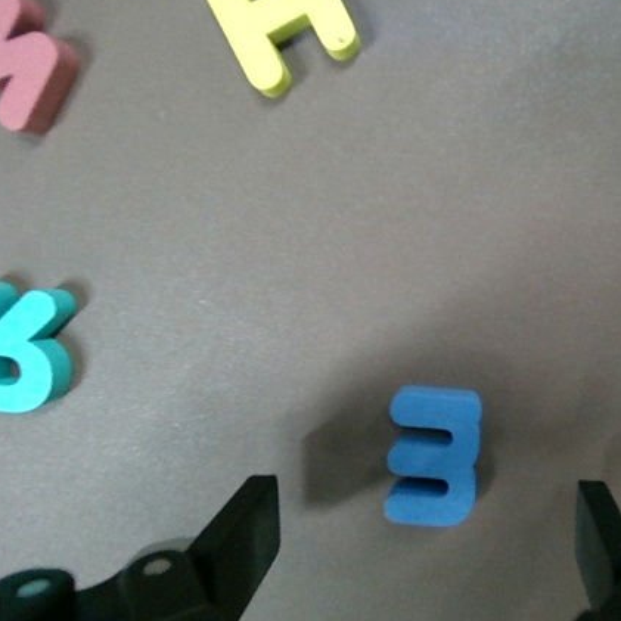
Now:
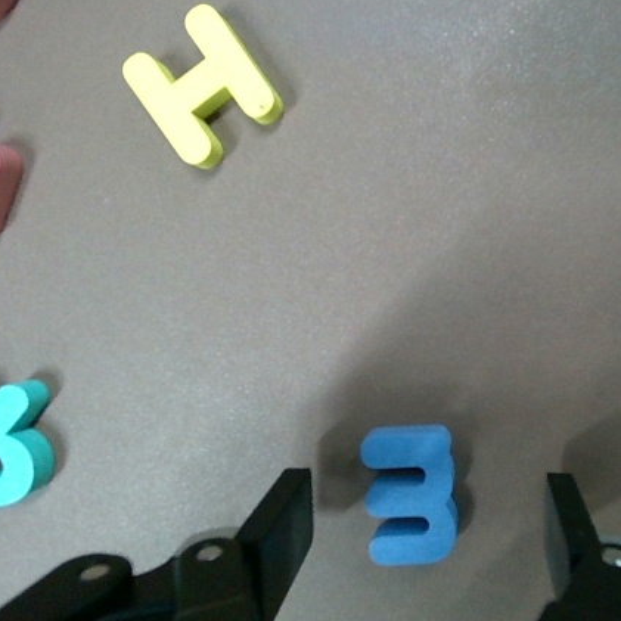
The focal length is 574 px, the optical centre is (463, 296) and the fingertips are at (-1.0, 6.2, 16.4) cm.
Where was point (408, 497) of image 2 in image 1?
[431, 458]
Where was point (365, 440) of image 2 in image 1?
[395, 395]
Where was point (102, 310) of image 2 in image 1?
[142, 227]
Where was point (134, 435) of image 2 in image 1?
[158, 360]
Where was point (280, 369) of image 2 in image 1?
[318, 313]
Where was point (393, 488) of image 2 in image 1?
[417, 448]
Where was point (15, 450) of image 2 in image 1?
[35, 358]
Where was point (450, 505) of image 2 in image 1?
[472, 472]
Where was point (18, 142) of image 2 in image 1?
[77, 39]
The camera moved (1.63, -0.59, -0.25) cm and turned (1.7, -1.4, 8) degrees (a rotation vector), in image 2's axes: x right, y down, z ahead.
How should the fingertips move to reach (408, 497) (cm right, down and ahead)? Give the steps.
Match in image 1: (431, 458)
Lens distortion: small
Without the rotation = (431, 458) rotated by (-1.7, 1.4, -8) degrees = (469, 478)
Parallax in x = 469 - 408 = 61 px
Pixels from centre = 469 - 463 = 6 px
Depth = (focal length * move right - pixels from centre * move ahead) / parallax = (574 * 1.63 - 6 * (-0.25)) / 61 = (935.62 - (-1.5)) / 61 = 937.12 / 61 = 15.4 cm
Right of the camera = (x - centre x) * depth / focal length = (408 - 463) * 15.4 / 574 = -1.5 cm
Down from the camera = (y - centre y) * depth / focal length = (497 - 296) * 15.4 / 574 = 5.4 cm
From the fingertips = (right, down, depth) - fingertips = (-1.5, 5.4, 15.4) - (-1.0, 6.2, 16.4) = (-0.5, -0.8, -1.0) cm
Between the fingers? yes
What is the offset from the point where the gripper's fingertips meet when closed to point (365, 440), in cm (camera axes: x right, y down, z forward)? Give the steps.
Match in image 1: (395, 395)
Lens distortion: small
Without the rotation = (395, 395) rotated by (-1.7, 1.4, -8) degrees = (424, 420)
Parallax in x = 424 - 365 = 59 px
Pixels from centre = 424 - 463 = -39 px
Depth = (focal length * move right - pixels from centre * move ahead) / parallax = (574 * 1.63 - (-39) * (-0.25)) / 59 = (935.62 - 9.75) / 59 = 925.87 / 59 = 15.7 cm
Right of the camera = (x - centre x) * depth / focal length = (365 - 463) * 15.7 / 574 = -2.7 cm
Down from the camera = (y - centre y) * depth / focal length = (440 - 296) * 15.7 / 574 = 3.9 cm
From the fingertips = (right, down, depth) - fingertips = (-2.7, 3.9, 15.7) - (-1.0, 6.2, 16.4) = (-1.7, -2.3, -0.7) cm
Between the fingers? no
